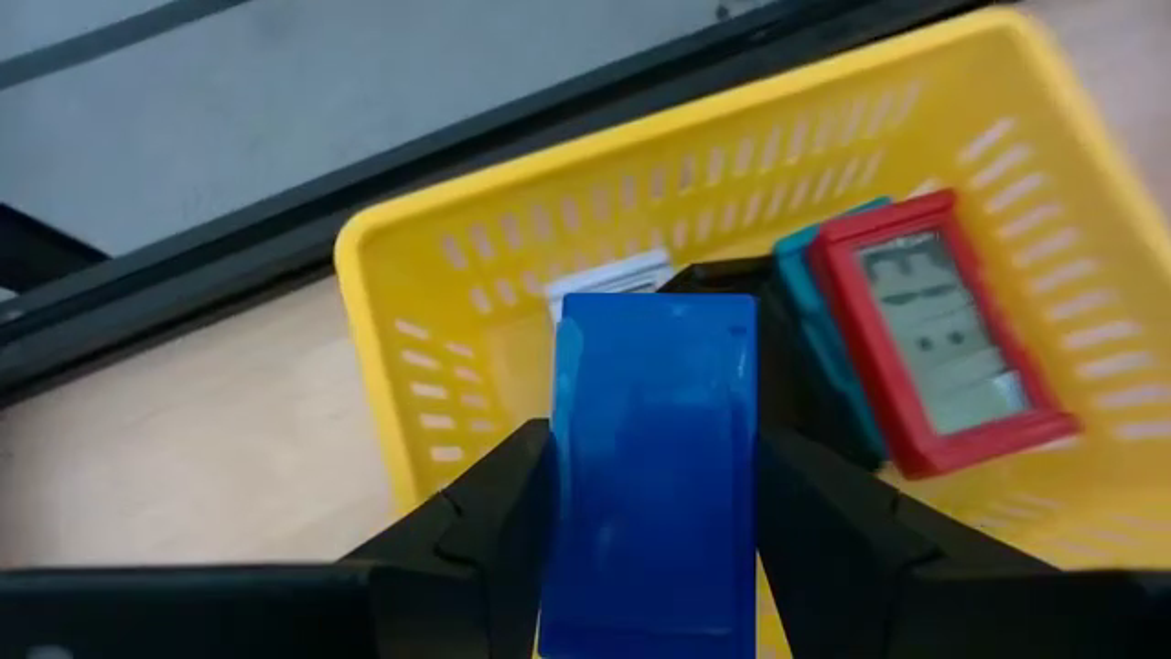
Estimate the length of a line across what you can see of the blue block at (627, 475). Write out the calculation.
True span ≈ 3.0 cm
Endpoints: (556, 475), (754, 476)
Span in the image = √((754 − 556)² + (476 − 475)²) = 198 px
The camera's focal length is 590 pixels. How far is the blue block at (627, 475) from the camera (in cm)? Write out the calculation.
Depth = focal length × true span / span in the image = 590 × 3.0 / 198 = 8.9 cm
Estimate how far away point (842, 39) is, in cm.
17.0
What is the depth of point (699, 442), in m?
0.091
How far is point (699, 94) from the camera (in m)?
0.168
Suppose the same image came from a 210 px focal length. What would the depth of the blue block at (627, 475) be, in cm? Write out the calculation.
Depth = focal length × true span / span in the image = 210 × 3.0 / 198 = 3.2 cm
